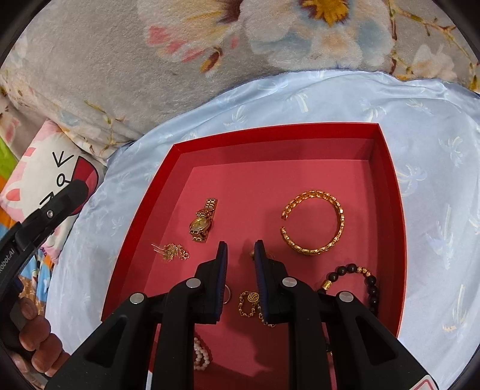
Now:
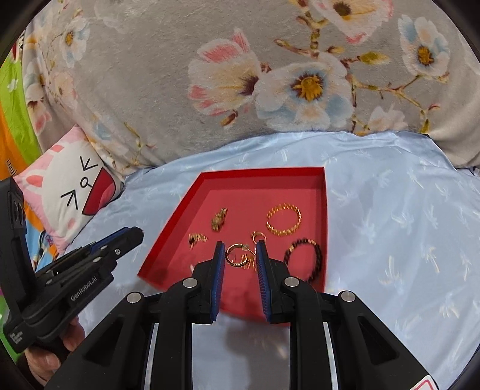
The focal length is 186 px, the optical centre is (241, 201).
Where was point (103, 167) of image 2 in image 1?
[80, 156]
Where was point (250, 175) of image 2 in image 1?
[248, 139]
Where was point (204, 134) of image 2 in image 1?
[181, 89]
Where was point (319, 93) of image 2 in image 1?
[344, 13]
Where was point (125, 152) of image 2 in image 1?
[98, 133]
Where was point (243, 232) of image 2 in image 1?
[243, 245]
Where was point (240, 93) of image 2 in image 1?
[220, 21]
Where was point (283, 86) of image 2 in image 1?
[287, 3]
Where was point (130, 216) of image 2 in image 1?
[107, 212]
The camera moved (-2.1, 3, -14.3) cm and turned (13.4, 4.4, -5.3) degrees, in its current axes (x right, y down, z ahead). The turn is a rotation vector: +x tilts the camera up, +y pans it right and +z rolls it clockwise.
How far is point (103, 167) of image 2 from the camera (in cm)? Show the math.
In image 1: (80, 156)
Lens distortion: too large to triangulate
Estimated depth ≈ 54.6 cm
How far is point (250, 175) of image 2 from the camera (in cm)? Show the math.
In image 1: (248, 139)
Lens distortion: small
Corrected for the turn = (248, 139) rotated by (-13.4, -4.4, 5.3) degrees = (237, 185)
Parallax in x = 237 - 250 = -13 px
Pixels from centre = 237 - 241 = -4 px
Depth = (focal length · move right - pixels from centre · move ahead) / parallax = (186 · (-2.1) - (-4) · (-14.3)) / (-13) = (-390.6 - 57.2) / (-13) = -447.8 / (-13) = 34.4 cm
